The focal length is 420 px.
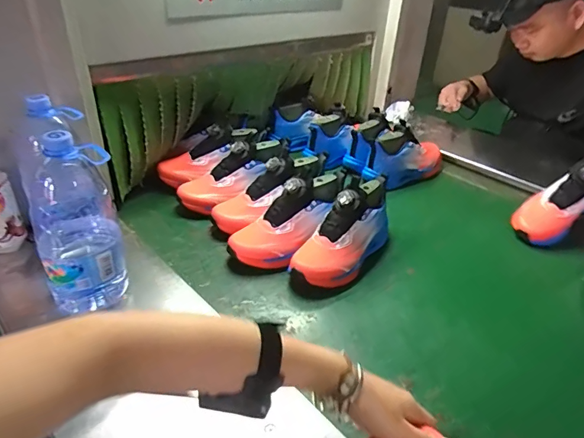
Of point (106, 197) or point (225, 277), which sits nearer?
point (106, 197)

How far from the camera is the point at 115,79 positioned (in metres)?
0.748

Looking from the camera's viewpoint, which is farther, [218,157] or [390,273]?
[218,157]

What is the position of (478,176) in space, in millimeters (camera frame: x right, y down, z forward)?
(494, -113, 1119)

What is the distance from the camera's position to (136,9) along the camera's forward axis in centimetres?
80.3

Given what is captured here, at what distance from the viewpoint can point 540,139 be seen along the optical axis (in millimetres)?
1225

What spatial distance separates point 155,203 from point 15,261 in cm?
27.9

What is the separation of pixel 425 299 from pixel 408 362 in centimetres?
14.8

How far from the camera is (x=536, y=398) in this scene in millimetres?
573

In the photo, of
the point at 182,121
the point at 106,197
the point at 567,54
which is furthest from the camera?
the point at 567,54

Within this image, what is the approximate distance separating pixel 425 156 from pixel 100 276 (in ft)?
2.569

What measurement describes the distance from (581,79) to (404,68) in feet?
1.576

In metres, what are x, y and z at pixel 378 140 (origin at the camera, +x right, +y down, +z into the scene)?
(0.197, -0.178, 0.965)

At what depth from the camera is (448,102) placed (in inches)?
50.22

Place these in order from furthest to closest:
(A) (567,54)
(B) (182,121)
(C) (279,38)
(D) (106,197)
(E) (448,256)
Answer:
(A) (567,54), (C) (279,38), (B) (182,121), (E) (448,256), (D) (106,197)

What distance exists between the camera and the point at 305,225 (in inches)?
29.68

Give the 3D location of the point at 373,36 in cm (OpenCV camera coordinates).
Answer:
(22.1, -49.7, 115.6)

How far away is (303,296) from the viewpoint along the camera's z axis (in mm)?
683

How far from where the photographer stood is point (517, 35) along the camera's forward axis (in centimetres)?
109.7

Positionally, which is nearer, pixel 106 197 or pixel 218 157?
pixel 106 197

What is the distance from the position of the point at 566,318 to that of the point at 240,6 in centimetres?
81.4

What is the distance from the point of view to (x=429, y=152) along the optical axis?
1.053 meters

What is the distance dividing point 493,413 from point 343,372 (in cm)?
28.4
